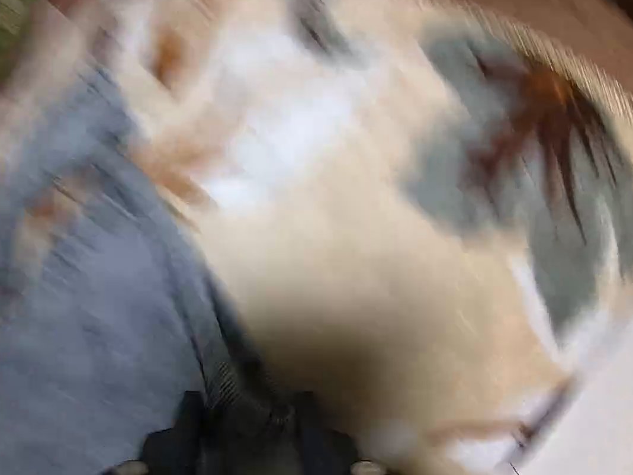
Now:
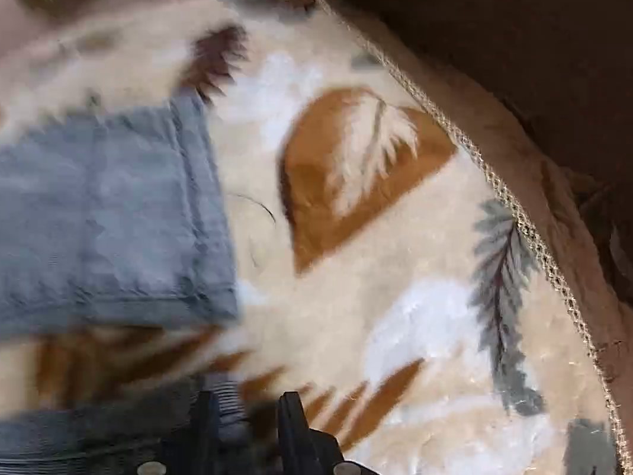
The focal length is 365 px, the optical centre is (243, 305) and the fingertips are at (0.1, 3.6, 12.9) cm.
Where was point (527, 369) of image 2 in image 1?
[341, 25]
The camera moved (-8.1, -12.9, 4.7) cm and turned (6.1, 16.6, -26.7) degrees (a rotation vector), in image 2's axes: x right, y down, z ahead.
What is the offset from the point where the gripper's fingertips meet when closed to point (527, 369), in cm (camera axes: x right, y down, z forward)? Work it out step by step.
Same point in image 1: (341, 25)
Lens distortion: too large to triangulate
Depth ≈ 13.9 cm
Right of the camera ≈ 14.2 cm
Down from the camera ≈ 3.2 cm
Offset = (right, down, depth) − fingertips = (14.2, 3.2, 13.9) − (0.1, 3.6, 12.9) = (14.1, -0.4, 1.0) cm
Between the fingers? no
